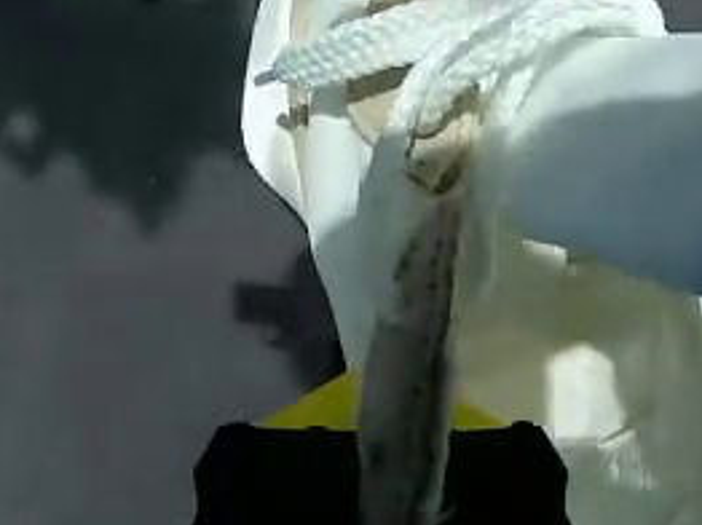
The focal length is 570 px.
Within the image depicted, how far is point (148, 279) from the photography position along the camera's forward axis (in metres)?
0.242

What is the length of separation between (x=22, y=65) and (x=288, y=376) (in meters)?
0.205

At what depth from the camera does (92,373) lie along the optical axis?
246mm

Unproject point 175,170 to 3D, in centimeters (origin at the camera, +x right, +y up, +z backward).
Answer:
(-7.8, 3.9, -24.0)

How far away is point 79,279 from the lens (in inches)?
9.67

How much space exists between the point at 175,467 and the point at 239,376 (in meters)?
0.058

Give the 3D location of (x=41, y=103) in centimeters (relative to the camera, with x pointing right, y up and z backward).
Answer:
(-15.7, 7.3, -24.6)

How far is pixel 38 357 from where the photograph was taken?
0.816ft

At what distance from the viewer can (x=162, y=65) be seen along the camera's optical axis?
240mm

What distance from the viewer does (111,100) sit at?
0.243 meters

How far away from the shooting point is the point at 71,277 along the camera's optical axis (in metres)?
0.246

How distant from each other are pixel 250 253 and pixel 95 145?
0.302ft

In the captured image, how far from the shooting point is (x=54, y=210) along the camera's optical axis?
246 mm

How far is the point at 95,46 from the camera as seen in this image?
0.799 ft

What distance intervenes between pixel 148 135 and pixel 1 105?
9.6 cm

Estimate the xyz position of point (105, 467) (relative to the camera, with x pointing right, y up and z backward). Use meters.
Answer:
(-0.120, -0.103, -0.247)

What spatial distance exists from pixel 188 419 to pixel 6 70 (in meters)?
0.199

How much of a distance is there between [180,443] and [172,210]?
0.105 metres
